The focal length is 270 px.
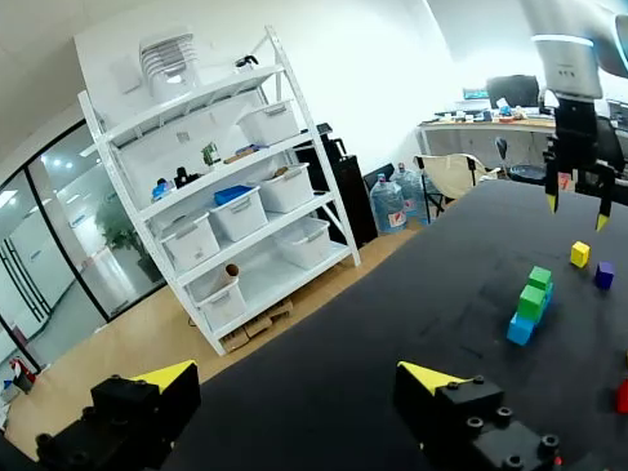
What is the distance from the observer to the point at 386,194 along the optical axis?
1994mm

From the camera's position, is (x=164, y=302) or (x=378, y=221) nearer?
(x=378, y=221)

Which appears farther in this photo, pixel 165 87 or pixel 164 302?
pixel 164 302

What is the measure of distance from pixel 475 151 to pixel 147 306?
3.962m

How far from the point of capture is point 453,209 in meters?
0.641

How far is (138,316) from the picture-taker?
221.2 centimetres

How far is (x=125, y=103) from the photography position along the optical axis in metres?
1.267

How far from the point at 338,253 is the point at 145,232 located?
1212mm

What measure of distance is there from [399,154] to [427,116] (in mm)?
594

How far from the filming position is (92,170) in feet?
6.624

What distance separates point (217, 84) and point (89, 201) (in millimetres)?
2034

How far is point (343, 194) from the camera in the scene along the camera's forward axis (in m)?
1.919

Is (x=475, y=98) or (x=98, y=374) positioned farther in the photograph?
(x=475, y=98)

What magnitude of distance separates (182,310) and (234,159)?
56.48 inches

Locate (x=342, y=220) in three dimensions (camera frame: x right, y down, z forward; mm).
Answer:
(186, -103, 1780)

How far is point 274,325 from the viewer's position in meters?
1.567

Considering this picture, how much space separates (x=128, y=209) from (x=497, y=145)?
7.382ft

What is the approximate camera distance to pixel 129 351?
1724 mm

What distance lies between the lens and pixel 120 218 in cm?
232.2

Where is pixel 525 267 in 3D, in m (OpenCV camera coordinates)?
(0.371, 0.043, 0.366)

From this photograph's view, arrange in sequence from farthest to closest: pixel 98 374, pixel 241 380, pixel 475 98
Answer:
1. pixel 475 98
2. pixel 98 374
3. pixel 241 380

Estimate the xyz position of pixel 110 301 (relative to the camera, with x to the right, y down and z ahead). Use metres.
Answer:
(-2.277, 0.677, 2.348)

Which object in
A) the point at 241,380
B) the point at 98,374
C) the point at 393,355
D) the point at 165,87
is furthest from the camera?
the point at 98,374
